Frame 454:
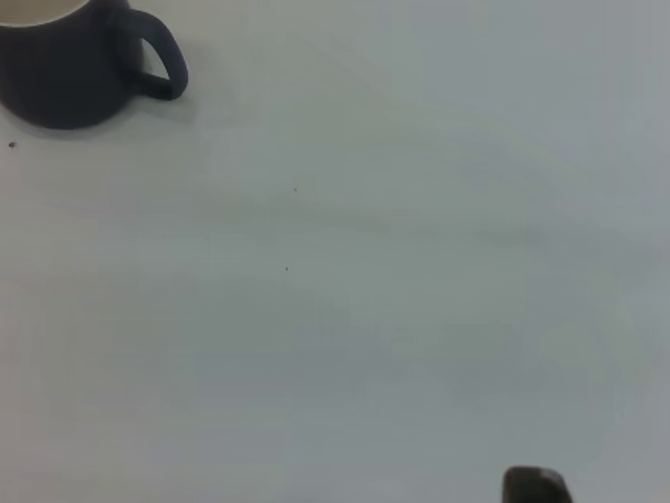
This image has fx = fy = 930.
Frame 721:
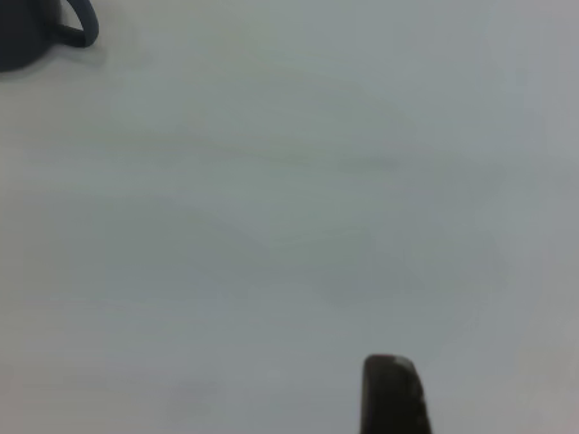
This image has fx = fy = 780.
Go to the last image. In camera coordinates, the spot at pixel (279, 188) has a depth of 53.5 centimetres.
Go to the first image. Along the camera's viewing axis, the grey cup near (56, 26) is 51.8 centimetres out.
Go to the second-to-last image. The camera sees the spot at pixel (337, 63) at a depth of 61.2 centimetres.
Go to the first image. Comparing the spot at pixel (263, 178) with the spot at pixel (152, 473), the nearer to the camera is the spot at pixel (152, 473).
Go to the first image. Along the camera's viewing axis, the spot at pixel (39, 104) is 56.4 centimetres out.
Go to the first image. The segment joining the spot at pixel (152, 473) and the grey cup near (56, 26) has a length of 24.4 centimetres.
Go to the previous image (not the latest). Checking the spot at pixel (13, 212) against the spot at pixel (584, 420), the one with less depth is the spot at pixel (584, 420).
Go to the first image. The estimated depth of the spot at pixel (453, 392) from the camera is 49.4 centimetres.
